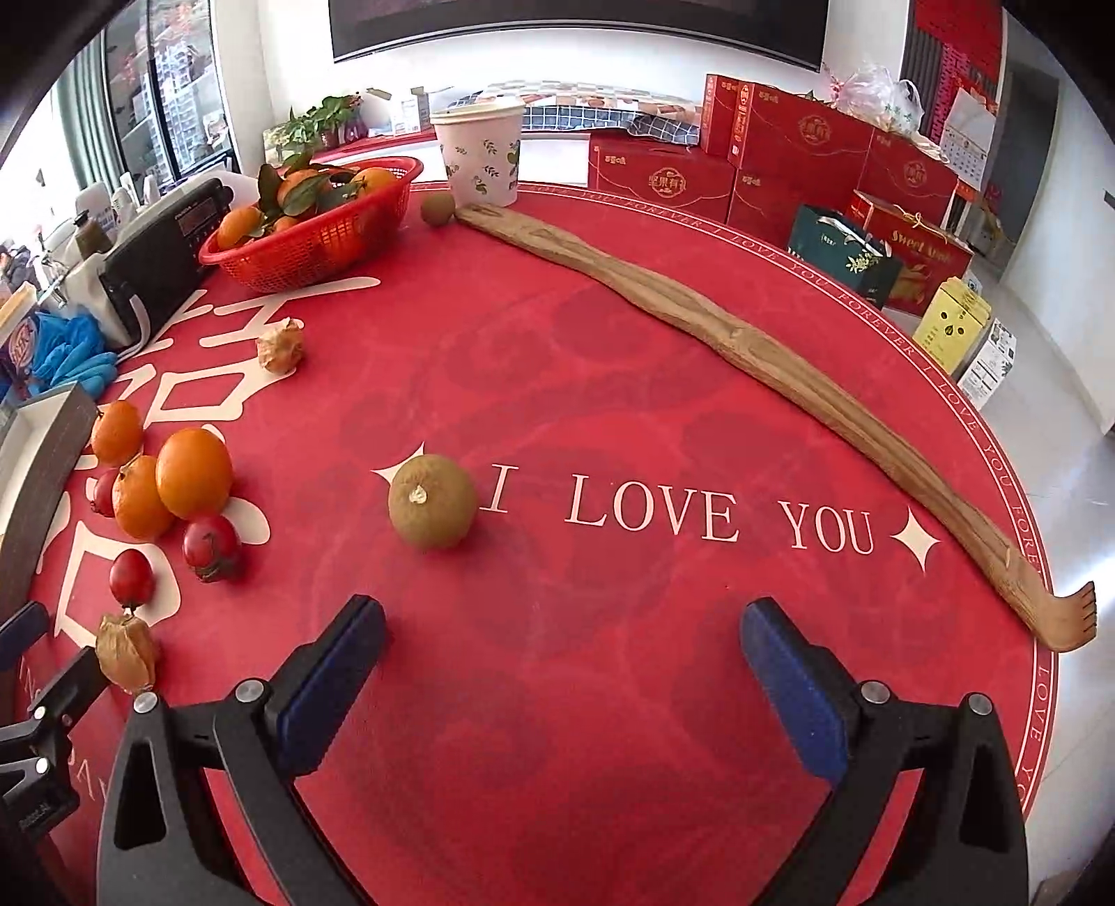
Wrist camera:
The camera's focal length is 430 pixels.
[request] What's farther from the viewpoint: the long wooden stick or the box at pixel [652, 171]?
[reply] The box.
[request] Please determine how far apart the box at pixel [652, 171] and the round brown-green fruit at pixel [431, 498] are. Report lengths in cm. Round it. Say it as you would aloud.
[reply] One hundred twenty-six centimetres.
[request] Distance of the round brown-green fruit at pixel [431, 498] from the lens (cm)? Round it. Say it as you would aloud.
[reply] Eleven centimetres.
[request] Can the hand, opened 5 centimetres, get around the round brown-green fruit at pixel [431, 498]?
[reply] Yes.
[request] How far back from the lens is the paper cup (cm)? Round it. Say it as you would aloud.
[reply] Twenty-two centimetres.
